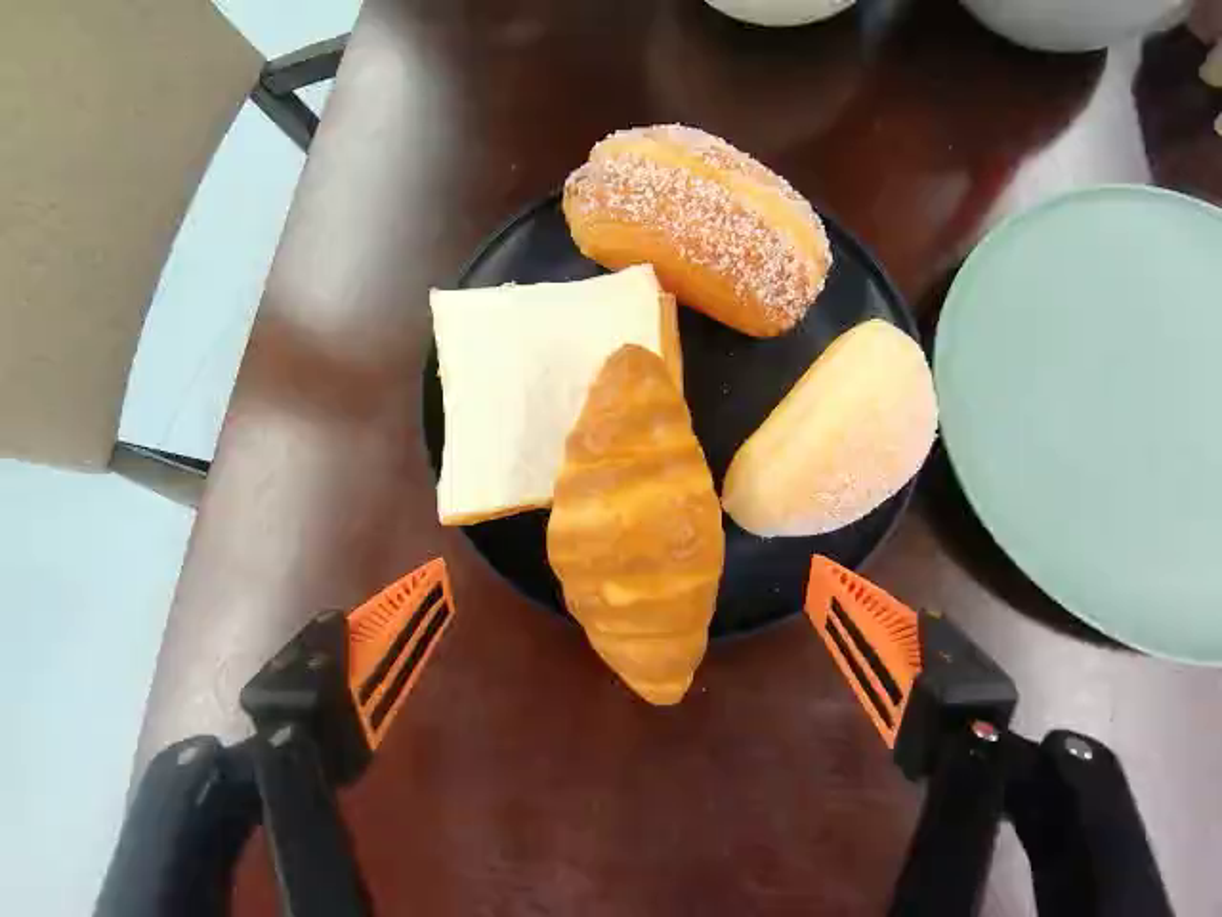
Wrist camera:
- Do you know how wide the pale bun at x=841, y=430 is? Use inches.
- 2.5 in wide.
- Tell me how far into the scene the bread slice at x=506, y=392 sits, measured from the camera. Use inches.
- 8.2 in.
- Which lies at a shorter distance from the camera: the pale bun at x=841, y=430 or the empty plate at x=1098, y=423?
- the pale bun
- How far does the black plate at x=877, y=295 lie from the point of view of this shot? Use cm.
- Roughly 24.6 cm from the viewpoint.
